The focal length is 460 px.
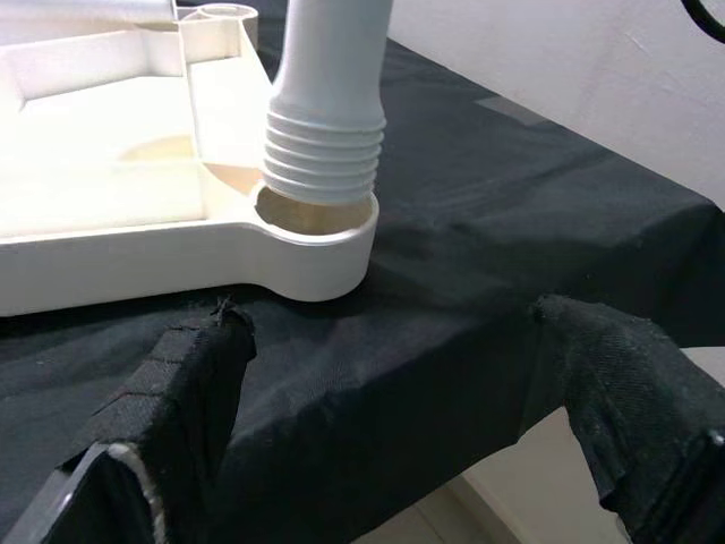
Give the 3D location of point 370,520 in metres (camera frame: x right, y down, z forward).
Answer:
(0.002, 0.110, 0.202)

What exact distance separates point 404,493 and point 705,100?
366 millimetres

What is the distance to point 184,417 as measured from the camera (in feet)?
0.224

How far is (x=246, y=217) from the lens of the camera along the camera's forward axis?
0.172 meters

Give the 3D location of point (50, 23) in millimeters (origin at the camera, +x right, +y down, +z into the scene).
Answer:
(-223, -177, 322)

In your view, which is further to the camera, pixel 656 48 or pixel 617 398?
pixel 656 48

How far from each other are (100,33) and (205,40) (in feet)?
0.253

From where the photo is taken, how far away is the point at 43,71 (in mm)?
314

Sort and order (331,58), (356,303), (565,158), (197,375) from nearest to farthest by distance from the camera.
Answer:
(197,375) → (331,58) → (356,303) → (565,158)

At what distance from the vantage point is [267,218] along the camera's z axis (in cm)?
18.4

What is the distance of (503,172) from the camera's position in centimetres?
29.5

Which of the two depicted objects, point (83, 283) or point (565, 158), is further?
point (565, 158)

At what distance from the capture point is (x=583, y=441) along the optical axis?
0.267 ft

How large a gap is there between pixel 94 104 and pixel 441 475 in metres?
0.330

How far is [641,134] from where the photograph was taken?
392 millimetres

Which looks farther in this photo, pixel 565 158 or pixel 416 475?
pixel 565 158

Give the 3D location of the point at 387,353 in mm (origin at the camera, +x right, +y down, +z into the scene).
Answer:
(8, 31, 176)

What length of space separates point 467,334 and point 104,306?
0.485 ft

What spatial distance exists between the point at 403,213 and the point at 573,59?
288mm

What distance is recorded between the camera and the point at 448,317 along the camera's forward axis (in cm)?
19.2

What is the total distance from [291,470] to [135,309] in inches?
3.49

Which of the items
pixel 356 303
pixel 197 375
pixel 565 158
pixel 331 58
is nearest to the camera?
pixel 197 375

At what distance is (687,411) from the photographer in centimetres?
6.1
